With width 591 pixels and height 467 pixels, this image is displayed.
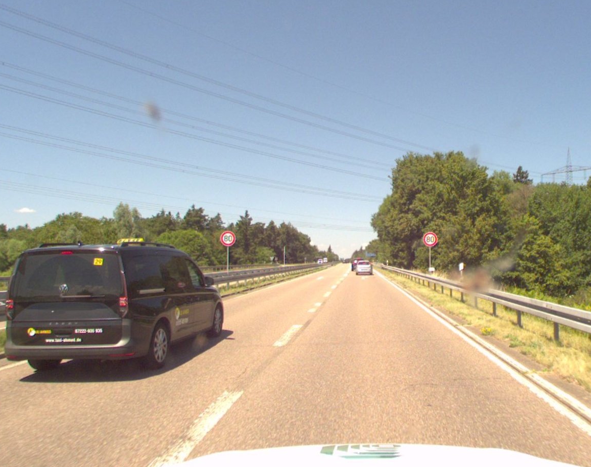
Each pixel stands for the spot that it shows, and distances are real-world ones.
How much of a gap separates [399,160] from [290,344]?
5249 cm

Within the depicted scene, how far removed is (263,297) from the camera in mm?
21093

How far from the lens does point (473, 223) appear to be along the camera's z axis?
41.2 meters

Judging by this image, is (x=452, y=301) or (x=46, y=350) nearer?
(x=46, y=350)

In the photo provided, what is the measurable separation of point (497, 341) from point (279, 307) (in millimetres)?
8990

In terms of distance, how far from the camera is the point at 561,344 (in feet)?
25.6

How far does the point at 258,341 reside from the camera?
9.45 metres

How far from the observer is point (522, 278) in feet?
135

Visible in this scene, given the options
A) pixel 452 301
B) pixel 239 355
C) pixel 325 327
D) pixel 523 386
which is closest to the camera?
pixel 523 386

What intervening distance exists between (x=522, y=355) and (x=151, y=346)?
5.52 meters

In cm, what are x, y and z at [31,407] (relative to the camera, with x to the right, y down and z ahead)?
(-271, 181, 548)

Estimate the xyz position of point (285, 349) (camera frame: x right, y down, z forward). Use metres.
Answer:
(-0.12, 1.99, 8.60)

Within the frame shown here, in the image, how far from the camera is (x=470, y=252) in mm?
33694

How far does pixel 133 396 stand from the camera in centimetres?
587

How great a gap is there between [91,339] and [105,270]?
3.02ft

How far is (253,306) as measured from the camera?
17139mm

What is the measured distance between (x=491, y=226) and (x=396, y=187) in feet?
73.8

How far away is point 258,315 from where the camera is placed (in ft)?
46.3

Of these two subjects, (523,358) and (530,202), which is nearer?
(523,358)

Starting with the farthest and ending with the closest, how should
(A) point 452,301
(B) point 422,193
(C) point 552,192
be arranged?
(C) point 552,192 → (B) point 422,193 → (A) point 452,301

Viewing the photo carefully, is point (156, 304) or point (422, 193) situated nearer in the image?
point (156, 304)

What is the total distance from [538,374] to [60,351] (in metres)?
5.64

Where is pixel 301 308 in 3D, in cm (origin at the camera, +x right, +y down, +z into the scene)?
(26, 238, 1584)
